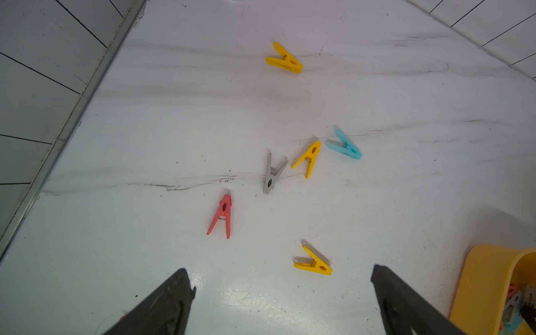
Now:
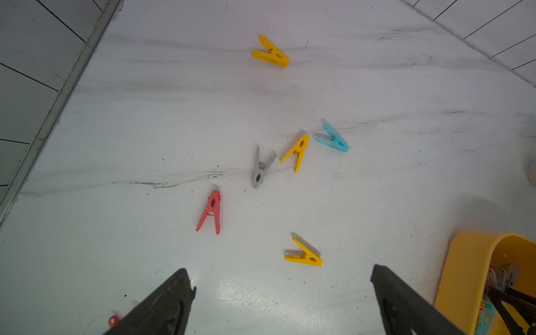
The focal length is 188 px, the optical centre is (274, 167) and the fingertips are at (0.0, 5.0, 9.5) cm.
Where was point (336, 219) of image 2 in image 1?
[347, 228]
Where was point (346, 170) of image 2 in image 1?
[358, 177]
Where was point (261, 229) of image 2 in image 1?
[271, 234]
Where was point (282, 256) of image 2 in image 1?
[291, 263]
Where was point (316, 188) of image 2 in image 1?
[328, 196]
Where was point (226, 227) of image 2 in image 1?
[236, 231]
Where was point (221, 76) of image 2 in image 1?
[236, 82]
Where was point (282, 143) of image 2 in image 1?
[294, 149]
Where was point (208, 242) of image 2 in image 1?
[218, 246]
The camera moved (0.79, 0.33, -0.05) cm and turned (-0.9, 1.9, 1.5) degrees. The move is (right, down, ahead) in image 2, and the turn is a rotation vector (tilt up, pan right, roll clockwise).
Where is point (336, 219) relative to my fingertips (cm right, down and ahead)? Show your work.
In image 1: (347, 228)
Lens distortion: small
With the camera's turn undone = (347, 228) rotated by (0.9, -1.9, -1.5) degrees = (341, 222)
Shift in x = 341 − 336 = 5 px, too small to triangulate
Estimated depth ≈ 29.8 cm
Right of the camera ≈ 9.9 cm
Down from the camera ≈ 7.8 cm
From the fingertips = (right, down, depth) − fingertips = (9.9, 7.8, 29.8) − (0.0, 5.0, 9.5) = (9.9, 2.8, 20.3) cm
Would closing now pinch that exact spot? no
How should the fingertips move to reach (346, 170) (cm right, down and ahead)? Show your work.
In image 1: (358, 177)
Lens distortion: small
With the camera's turn undone = (358, 177) rotated by (0.9, -1.9, -1.5) degrees = (351, 172)
Shift in x = 351 − 346 = 5 px, too small to triangulate
Estimated depth ≈ 30.5 cm
Right of the camera = (x − centre x) × depth ÷ focal length = (346 − 274) × 30.5 ÷ 188 = 11.7 cm
Down from the camera = (y − centre y) × depth ÷ focal length = (170 − 167) × 30.5 ÷ 188 = 0.5 cm
From the fingertips = (right, down, depth) − fingertips = (11.7, 0.5, 30.5) − (0.0, 5.0, 9.5) = (11.7, -4.5, 21.0) cm
Would closing now pinch that exact spot? no
